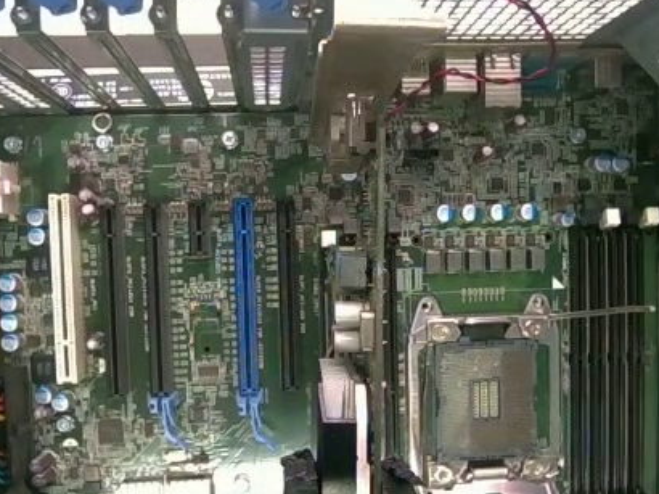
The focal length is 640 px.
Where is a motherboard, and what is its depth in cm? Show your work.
Pixel: (180, 251)
Opposite edges: (2, 327), (653, 317)
Apparent span = √((653 - 2)² + (327 - 317)²) = 651 px
Actual span ≈ 31.5 cm
Distance from the camera = focal length × actual span / apparent span = 640 × 31.5 / 651 = 31.0 cm
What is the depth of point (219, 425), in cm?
30.4
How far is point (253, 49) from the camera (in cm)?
20.9
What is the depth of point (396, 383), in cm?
30.9
